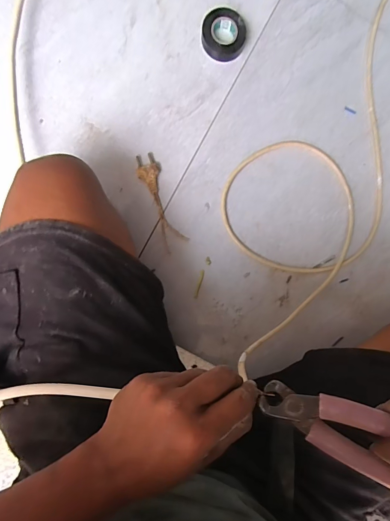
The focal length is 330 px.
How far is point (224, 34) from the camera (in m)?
0.478
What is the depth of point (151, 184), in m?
0.494
